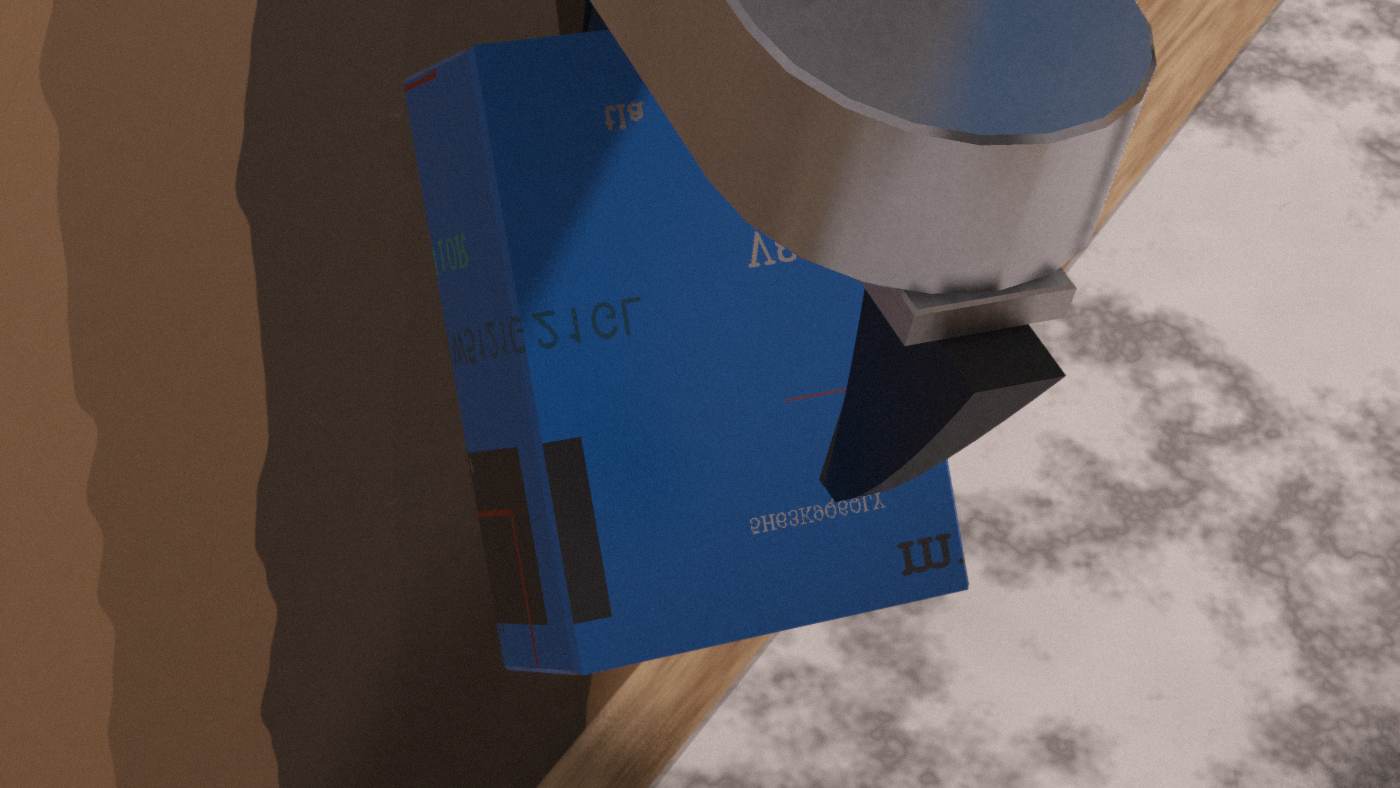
From the camera's viewpoint, the farther of the spot at pixel (x=353, y=728) and the spot at pixel (x=582, y=133) is the spot at pixel (x=353, y=728).
The spot at pixel (x=497, y=246) has a depth from the camera of 0.40 m.
The spot at pixel (x=353, y=728) and the spot at pixel (x=605, y=215) are 1.10 m apart.
The camera sees the box at (x=643, y=377) at a depth of 0.41 m.
Between the box at (x=643, y=377) and the spot at pixel (x=608, y=70), the distance is 0.04 m.
From where the picture was taken, the spot at pixel (x=1038, y=56) is about 0.34 m away.
